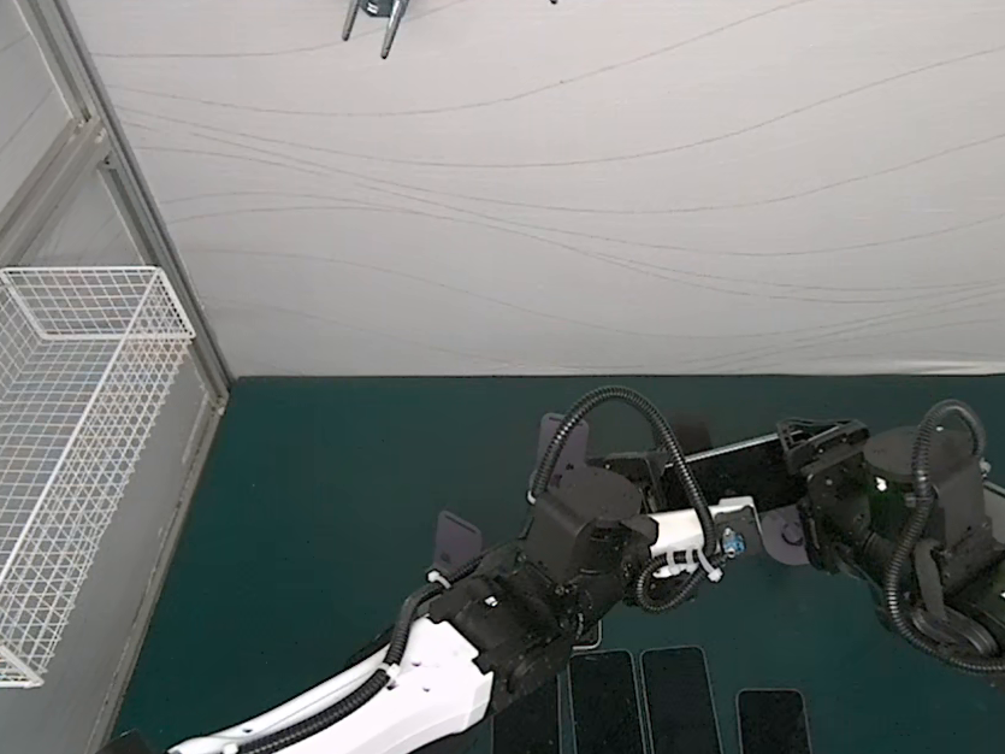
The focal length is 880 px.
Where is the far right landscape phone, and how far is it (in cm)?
(683, 718), 91.7 cm
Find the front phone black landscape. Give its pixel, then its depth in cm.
(607, 707), 93.0 cm
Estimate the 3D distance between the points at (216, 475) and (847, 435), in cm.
83.7
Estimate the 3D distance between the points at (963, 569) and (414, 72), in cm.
72.0
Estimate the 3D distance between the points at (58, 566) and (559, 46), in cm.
66.4
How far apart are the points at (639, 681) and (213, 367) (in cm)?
74.1
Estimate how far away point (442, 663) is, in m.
0.540
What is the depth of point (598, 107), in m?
0.955
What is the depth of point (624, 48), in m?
0.905
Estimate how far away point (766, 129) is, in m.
0.975
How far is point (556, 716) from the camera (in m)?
0.923
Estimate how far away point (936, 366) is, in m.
1.290
